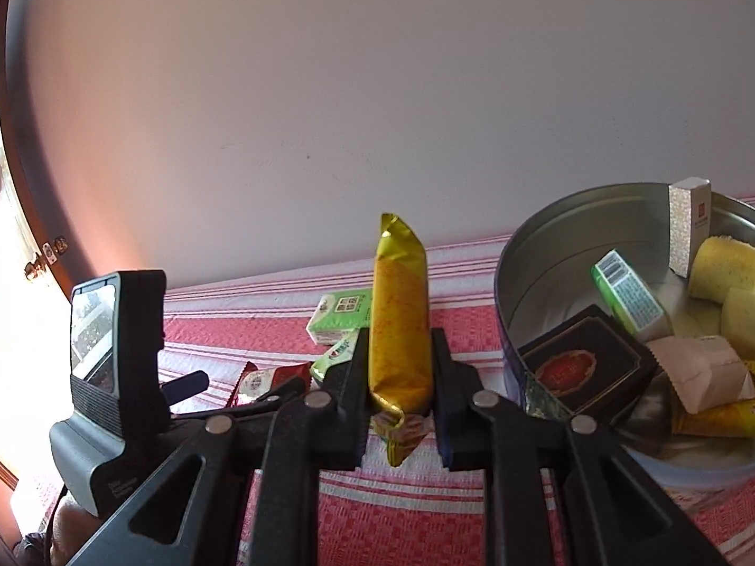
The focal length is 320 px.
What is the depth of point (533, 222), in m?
0.225
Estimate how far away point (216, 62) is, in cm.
28.8
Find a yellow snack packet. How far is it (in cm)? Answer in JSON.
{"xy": [400, 375], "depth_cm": 9.2}
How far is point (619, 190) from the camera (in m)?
0.232
